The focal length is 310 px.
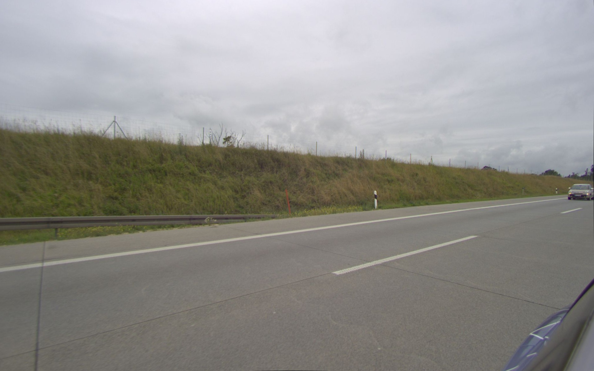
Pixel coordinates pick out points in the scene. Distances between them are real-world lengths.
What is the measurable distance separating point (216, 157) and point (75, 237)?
10907 millimetres

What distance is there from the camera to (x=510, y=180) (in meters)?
49.7

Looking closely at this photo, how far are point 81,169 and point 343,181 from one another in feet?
53.0

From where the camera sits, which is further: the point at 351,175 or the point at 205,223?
the point at 351,175

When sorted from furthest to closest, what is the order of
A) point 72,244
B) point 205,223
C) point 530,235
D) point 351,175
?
point 351,175 > point 205,223 > point 530,235 > point 72,244

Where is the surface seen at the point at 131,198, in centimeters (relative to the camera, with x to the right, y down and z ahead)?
(-710, 68, 1345)

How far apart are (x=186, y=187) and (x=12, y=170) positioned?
21.8 ft

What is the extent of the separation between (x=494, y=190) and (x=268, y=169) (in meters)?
32.5

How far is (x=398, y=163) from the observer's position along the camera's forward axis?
32759 mm

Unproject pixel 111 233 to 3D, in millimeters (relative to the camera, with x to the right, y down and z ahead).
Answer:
(-5400, 1483, 9114)

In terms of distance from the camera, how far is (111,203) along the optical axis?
12.6 m

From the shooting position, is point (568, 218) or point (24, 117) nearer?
point (568, 218)

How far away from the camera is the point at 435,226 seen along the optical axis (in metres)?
10.5

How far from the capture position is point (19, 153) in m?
12.9

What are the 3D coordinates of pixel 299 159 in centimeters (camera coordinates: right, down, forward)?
(53, -170, 2380)

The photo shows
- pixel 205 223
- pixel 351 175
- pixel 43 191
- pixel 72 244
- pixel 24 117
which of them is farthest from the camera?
pixel 351 175

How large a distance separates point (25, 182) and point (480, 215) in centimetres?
1934

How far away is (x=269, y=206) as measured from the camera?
1731 cm

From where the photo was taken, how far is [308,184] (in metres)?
20.8

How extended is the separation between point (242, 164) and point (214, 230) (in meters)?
10.1

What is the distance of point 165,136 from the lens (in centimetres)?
1832

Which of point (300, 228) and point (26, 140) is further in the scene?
point (26, 140)

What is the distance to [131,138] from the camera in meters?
16.9
